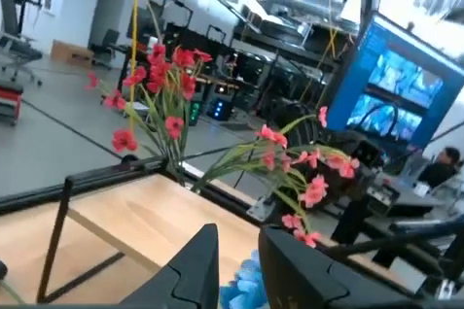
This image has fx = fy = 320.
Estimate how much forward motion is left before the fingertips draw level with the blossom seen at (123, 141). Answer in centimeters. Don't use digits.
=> thirty-three centimetres
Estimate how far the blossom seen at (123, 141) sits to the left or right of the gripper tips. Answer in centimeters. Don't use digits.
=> thirteen centimetres left
